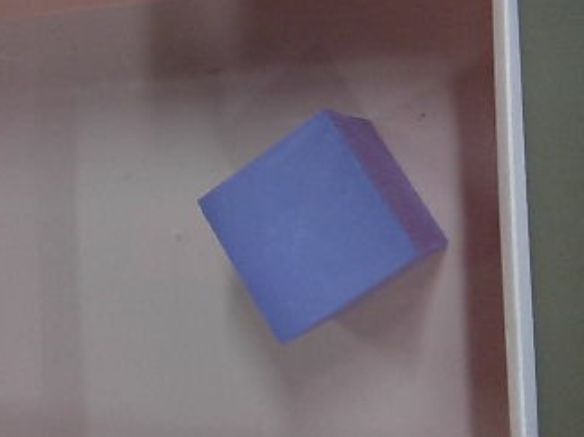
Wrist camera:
1. Quick one: pixel x=102, y=167 or pixel x=375, y=47, which is farther out from the camera?
pixel x=102, y=167
2. camera to pixel x=134, y=116 distance pls
Use m. Leave out the unit.
0.390
3. Depth order question: does pixel x=391, y=340 come after pixel x=261, y=291 going away from the camera?
yes
4. Please tell me the depth of pixel x=519, y=22 as seen from the camera. Use m. Leave out the unit.
0.326
